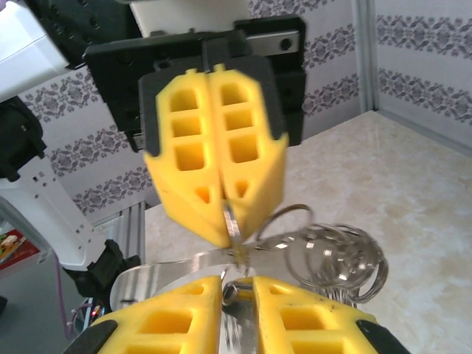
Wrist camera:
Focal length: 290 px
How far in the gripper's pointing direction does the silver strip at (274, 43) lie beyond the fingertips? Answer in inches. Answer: 3.4 inches forward.
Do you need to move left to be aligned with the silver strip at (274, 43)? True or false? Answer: false
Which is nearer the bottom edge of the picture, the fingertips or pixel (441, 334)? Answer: Pixel (441, 334).
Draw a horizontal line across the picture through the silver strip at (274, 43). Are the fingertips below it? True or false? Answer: True.
